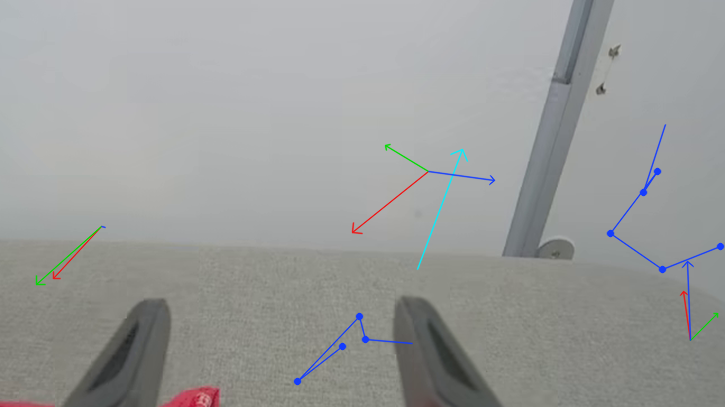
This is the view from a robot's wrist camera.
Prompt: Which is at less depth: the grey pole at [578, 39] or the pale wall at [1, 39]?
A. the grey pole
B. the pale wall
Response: B

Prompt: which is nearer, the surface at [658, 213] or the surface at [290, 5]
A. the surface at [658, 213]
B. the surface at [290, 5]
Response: B

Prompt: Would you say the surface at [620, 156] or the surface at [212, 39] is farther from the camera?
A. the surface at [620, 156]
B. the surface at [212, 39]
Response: A

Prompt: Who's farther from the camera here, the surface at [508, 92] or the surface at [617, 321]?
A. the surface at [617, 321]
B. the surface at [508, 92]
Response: B

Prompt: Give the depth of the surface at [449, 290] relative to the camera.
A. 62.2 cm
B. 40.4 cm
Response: B

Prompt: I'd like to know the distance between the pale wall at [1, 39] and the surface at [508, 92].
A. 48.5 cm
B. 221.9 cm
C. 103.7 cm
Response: A

